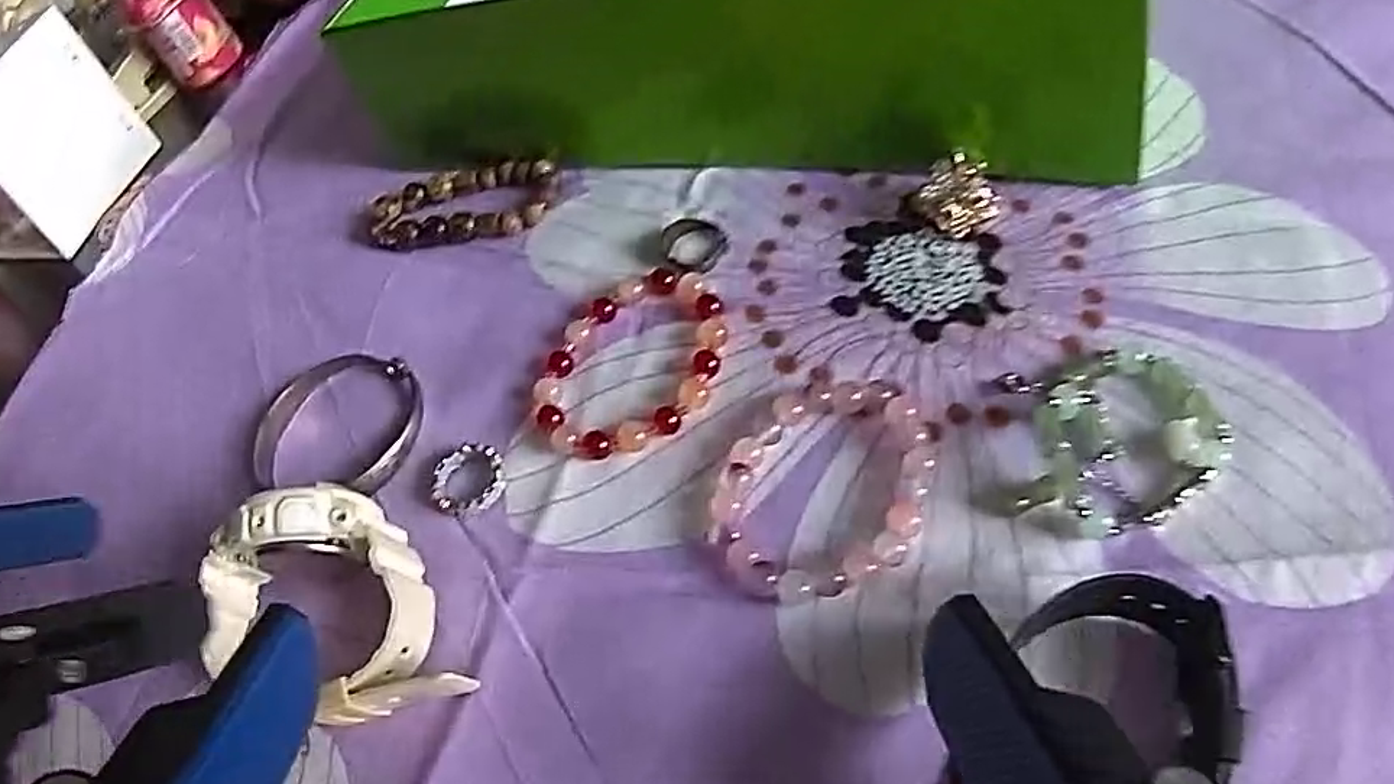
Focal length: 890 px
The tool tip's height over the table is 6.4 cm.
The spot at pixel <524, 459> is 0.0 cm above the table.
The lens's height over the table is 18.1 cm.
